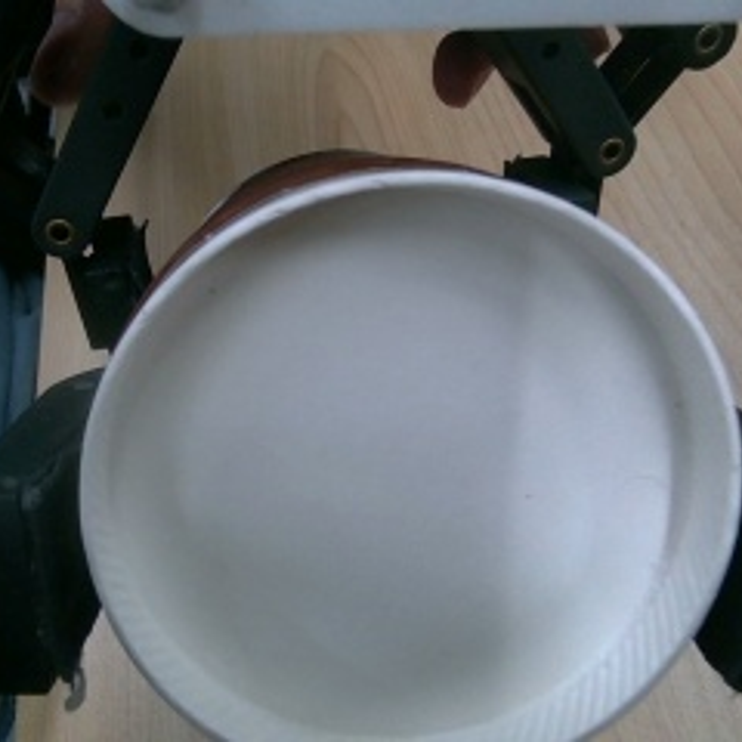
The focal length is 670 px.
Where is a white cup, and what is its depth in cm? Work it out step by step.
Location: (403, 465)
Edge pixels: (85, 449), (740, 449)
Size in pixels = 740 - 85 = 655 px
Physical size: about 6.7 cm
Depth = focal length * physical size / size in pixels = 670 * 6.7 / 655 = 6.9 cm
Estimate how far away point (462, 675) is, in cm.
7.6
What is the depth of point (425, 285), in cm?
6.7
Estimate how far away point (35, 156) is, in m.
0.115
